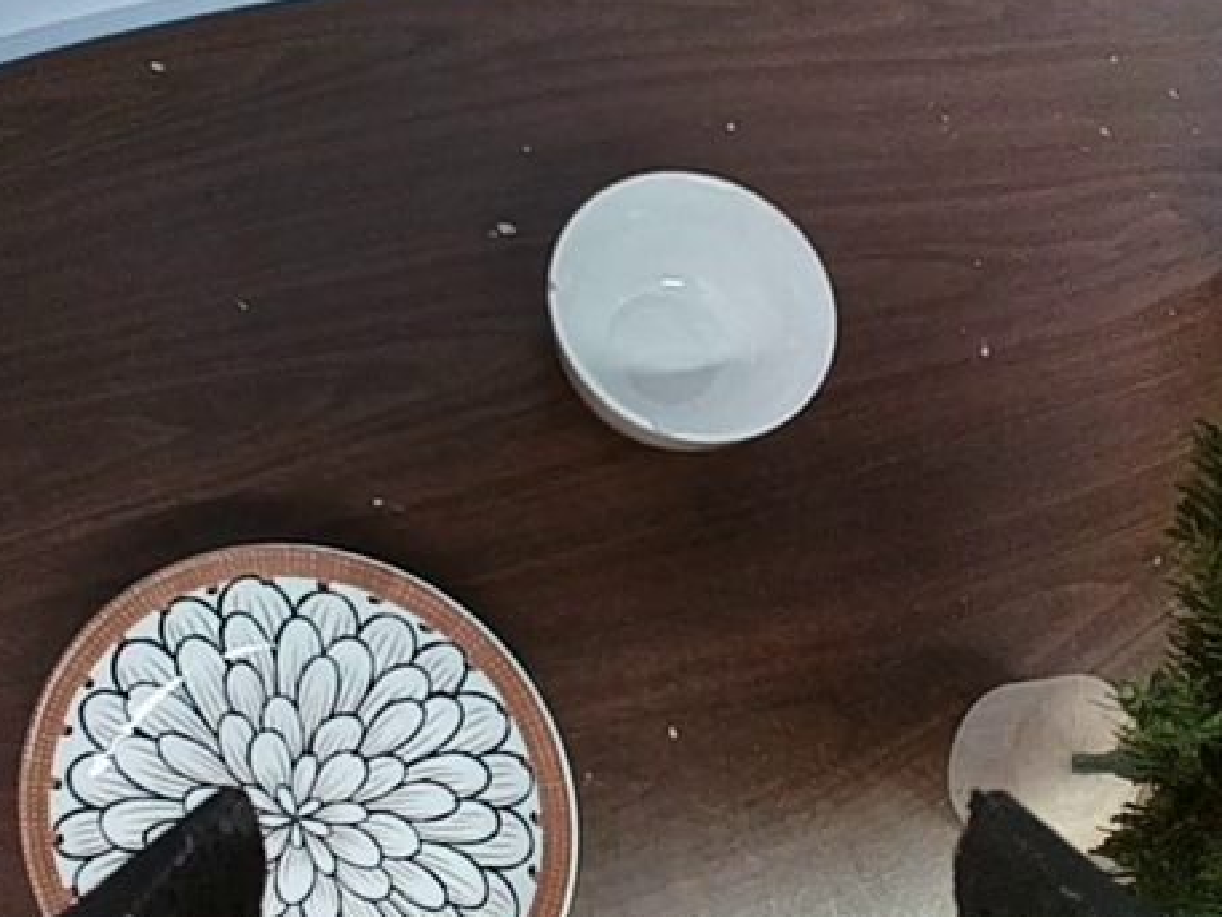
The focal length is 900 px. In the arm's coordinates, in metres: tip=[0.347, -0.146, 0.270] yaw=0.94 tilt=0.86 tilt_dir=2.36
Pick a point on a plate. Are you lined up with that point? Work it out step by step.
Plate: pixel (303, 677)
Spot straight below the gripper: (501, 790)
Gap right in the image: about -0.077 m
Gap up in the image: about 0.039 m
Image right, in the arm's axes = (cos(yaw), sin(yaw)) = (cos(0.94), sin(0.94)) = (0.590, 0.808)
Image up, in the arm's axes = (-sin(yaw), cos(yaw)) = (-0.808, 0.590)
Move = gap right * image right + gap up * image up = -0.077 * (0.590, 0.808) + 0.039 * (-0.808, 0.590) = (-0.077, -0.039) m
New position = tip + move = (0.347, -0.146) + (-0.077, -0.039) = (0.270, -0.185) m
Length of the move = sqrt((-0.077)^2 + (-0.039)^2) = 0.086 m
Lined up (within 0.02 m)? 0.086 >= 0.02, so no
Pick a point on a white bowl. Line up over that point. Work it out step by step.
White bowl: pixel (691, 292)
Spot straight below the gripper: (501, 790)
Gap right in the image: about 0.076 m
Gap up in the image: about 0.211 m
Image right, in the arm's axes = (cos(yaw), sin(yaw)) = (cos(0.94), sin(0.94)) = (0.590, 0.808)
Image up, in the arm's axes = (-sin(yaw), cos(yaw)) = (-0.808, 0.590)
Move = gap right * image right + gap up * image up = 0.076 * (0.590, 0.808) + 0.211 * (-0.808, 0.590) = (-0.126, 0.186) m
New position = tip + move = (0.347, -0.146) + (-0.126, 0.186) = (0.221, 0.040) m
Length of the move = sqrt((-0.126)^2 + 0.186^2) = 0.225 m
Lined up to begin with (within 0.02 m)? 0.225 >= 0.02, so no
